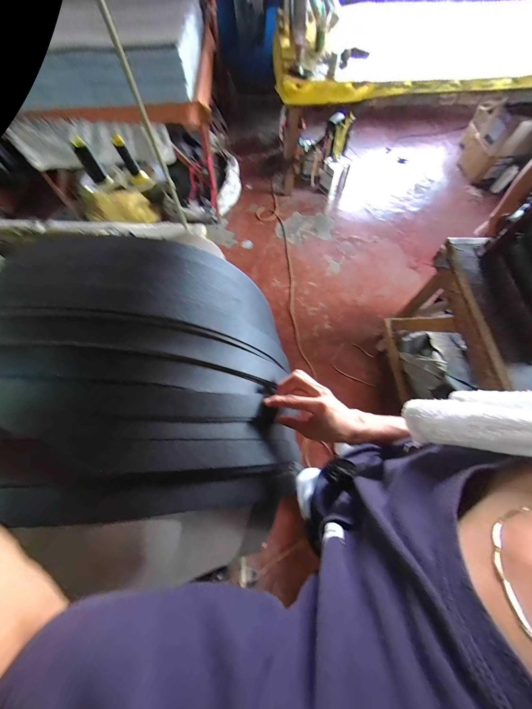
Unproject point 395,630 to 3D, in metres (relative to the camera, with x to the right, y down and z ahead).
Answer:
(0.074, 0.157, 0.136)

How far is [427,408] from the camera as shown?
264 millimetres

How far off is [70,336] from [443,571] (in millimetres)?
391

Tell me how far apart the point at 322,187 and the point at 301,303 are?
128.6 centimetres

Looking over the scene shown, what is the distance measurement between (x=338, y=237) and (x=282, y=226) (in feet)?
1.66

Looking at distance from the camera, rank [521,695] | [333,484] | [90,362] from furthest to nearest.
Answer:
1. [333,484]
2. [90,362]
3. [521,695]

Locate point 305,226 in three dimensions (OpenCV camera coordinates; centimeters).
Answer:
(35.8, -114.4, 214.5)

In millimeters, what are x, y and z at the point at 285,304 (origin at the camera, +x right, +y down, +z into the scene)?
(148, -378, 1799)

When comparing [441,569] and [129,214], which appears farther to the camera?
[129,214]

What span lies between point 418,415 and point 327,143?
2.45 meters

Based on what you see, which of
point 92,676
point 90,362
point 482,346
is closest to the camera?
point 92,676

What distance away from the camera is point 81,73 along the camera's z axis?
4.599 feet

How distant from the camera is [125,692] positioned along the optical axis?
12.7 cm

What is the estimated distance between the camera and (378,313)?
1.81 metres

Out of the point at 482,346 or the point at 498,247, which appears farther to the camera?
the point at 498,247

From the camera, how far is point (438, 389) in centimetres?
116.7

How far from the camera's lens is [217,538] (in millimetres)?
385

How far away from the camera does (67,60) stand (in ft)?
4.43

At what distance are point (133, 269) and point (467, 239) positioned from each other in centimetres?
123.1

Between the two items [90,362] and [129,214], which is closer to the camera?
[90,362]

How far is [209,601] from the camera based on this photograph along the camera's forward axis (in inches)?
7.38

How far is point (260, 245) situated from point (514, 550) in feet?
7.28

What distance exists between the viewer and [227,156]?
1979mm
